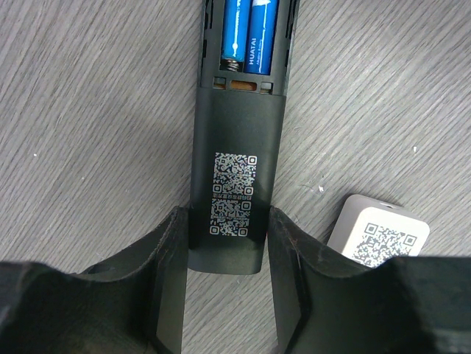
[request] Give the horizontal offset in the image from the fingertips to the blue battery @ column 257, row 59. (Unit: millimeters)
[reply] Looks like 13 millimeters right.
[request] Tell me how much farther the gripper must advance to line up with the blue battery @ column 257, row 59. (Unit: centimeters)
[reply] Close to 3.2 centimeters.
